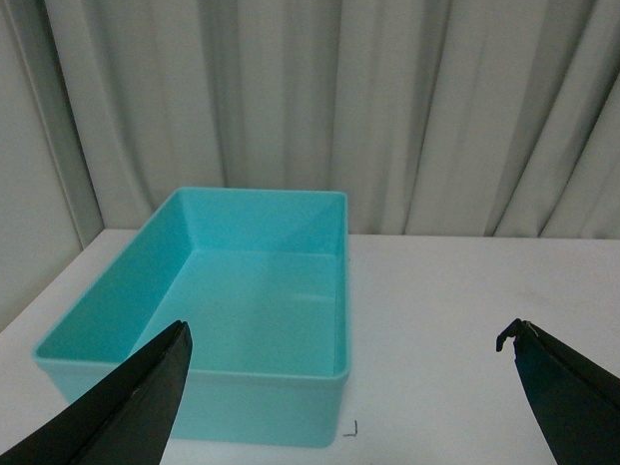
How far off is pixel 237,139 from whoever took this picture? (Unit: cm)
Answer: 53.6 cm
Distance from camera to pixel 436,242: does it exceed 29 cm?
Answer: yes
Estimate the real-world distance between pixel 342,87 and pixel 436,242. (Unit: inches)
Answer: 11.5 in
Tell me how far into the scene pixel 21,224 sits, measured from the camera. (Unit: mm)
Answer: 485 mm
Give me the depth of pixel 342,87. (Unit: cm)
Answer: 48.8 cm
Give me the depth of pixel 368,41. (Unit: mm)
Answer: 462 mm
